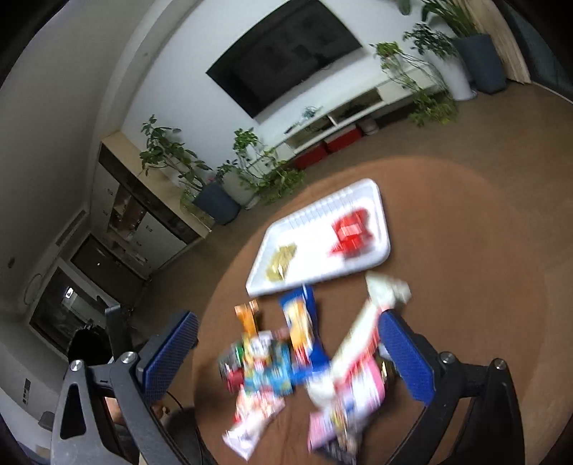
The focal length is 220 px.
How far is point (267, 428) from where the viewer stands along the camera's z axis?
208mm

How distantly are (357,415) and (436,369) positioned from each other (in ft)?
0.429

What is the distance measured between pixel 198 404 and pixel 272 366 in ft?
0.650

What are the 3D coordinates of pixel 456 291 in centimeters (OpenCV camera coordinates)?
(18.0, 4.7, 18.0)

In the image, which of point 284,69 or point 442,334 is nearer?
point 442,334

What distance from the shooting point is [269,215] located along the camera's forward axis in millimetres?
1924

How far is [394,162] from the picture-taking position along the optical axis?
0.398 meters

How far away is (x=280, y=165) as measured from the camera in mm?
1934

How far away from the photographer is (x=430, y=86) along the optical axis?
1079 millimetres

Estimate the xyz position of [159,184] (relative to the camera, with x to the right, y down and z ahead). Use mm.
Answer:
(-1697, -849, 2478)

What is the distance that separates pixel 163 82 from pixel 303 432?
284.5cm

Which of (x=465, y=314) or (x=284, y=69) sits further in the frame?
(x=284, y=69)

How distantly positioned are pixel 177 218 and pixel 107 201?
158.2 centimetres

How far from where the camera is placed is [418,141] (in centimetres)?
115.8

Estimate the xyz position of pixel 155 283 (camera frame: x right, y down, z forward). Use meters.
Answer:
(-2.476, 0.662, 3.553)

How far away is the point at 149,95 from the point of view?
1733 millimetres

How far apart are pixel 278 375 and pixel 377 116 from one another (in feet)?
6.676

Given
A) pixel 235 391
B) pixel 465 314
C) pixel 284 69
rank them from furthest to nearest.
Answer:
1. pixel 284 69
2. pixel 235 391
3. pixel 465 314

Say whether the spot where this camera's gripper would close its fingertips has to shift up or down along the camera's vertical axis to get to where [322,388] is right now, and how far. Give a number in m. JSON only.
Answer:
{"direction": "down", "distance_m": 0.103}

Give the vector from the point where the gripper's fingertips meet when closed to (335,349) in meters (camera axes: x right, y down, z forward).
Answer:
(0.056, 0.086, 0.111)

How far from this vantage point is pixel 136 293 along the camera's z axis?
3.853 meters

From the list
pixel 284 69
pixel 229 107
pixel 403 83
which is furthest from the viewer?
pixel 229 107

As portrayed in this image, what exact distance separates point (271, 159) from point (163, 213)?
1.871 m

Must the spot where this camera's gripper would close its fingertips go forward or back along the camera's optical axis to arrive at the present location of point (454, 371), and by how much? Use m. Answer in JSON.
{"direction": "back", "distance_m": 0.076}

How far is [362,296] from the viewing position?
266 millimetres

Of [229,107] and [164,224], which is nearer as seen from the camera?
[229,107]

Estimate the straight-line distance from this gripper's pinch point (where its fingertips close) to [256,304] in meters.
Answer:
0.274
